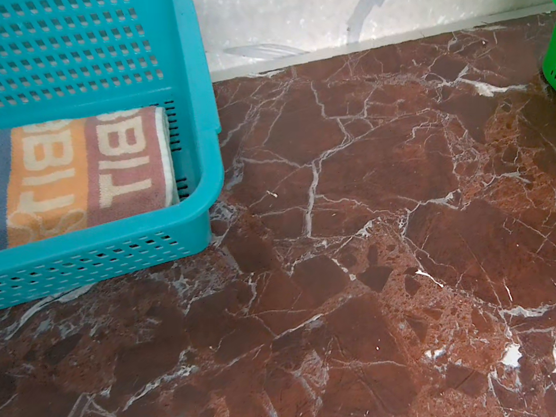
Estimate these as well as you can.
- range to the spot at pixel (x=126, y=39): 16 in
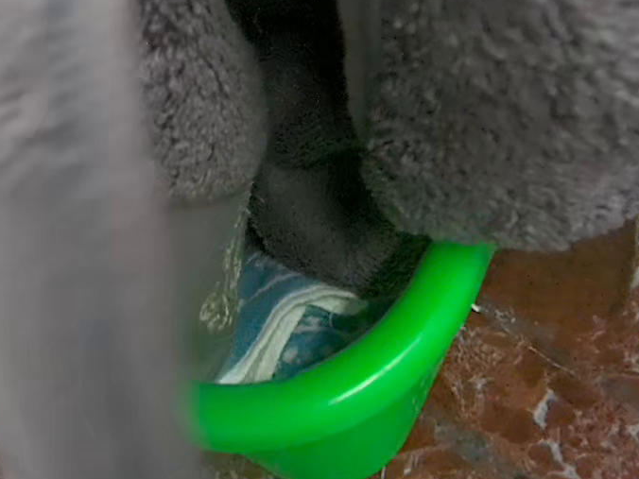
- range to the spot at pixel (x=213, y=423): 7 in
